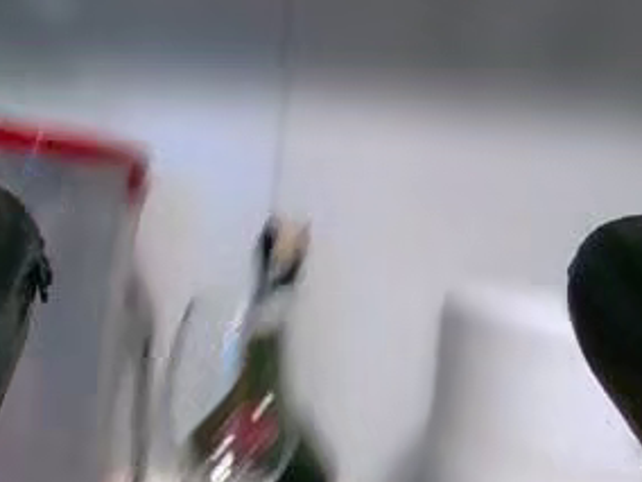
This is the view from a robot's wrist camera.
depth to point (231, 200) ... 66.7 cm
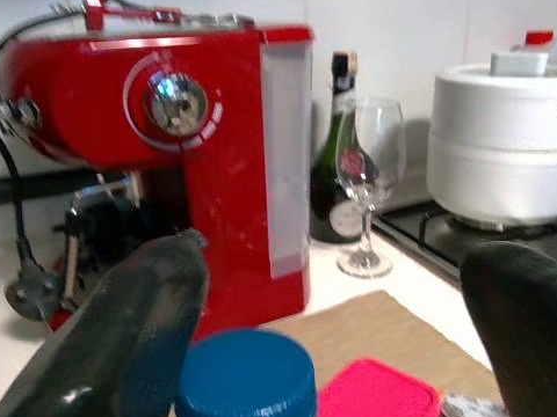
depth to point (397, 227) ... 63.0 cm
